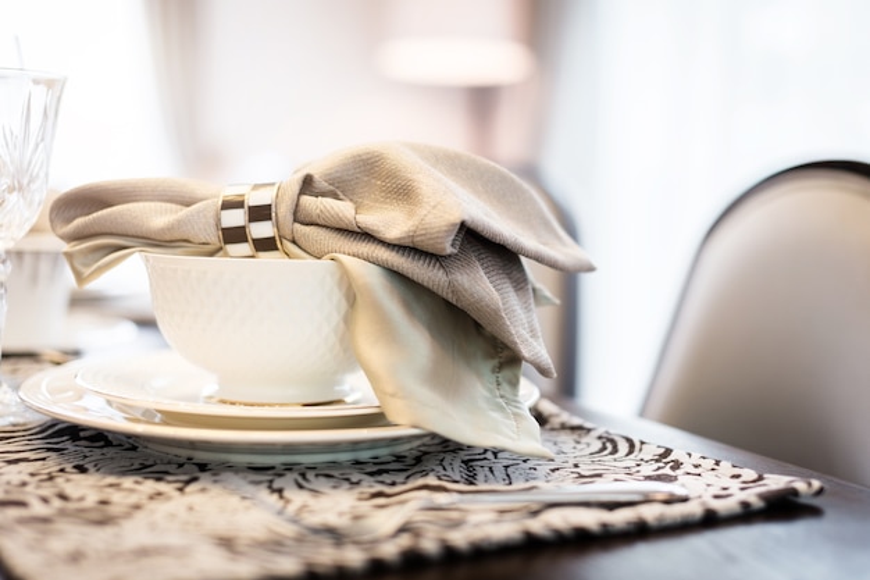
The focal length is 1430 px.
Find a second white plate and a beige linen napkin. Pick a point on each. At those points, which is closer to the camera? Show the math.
Second white plate: at (200, 401), depth ≈ 78.9 cm
Beige linen napkin: at (389, 263), depth ≈ 70.9 cm
Depths: 70.9 < 78.9
Closer to the camera: beige linen napkin
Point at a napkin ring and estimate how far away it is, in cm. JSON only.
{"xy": [250, 221], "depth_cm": 73.7}
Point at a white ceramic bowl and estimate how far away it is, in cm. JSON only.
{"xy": [259, 323], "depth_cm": 73.2}
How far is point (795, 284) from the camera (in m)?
0.949
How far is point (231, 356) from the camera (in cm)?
74.7
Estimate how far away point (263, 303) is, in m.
0.726
